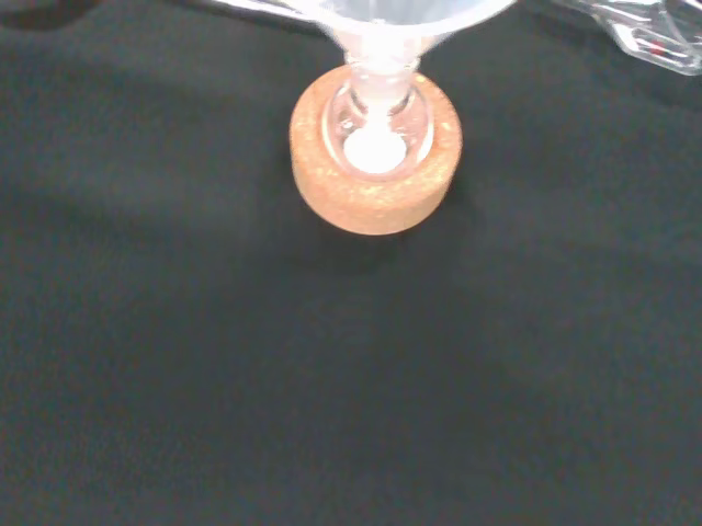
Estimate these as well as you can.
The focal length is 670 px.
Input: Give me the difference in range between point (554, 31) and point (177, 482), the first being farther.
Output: 94 millimetres
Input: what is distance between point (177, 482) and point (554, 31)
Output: 297 millimetres
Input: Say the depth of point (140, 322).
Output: 295 millimetres
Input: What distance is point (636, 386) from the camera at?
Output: 302 millimetres
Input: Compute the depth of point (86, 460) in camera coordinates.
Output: 274 millimetres
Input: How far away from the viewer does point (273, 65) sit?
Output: 347 millimetres
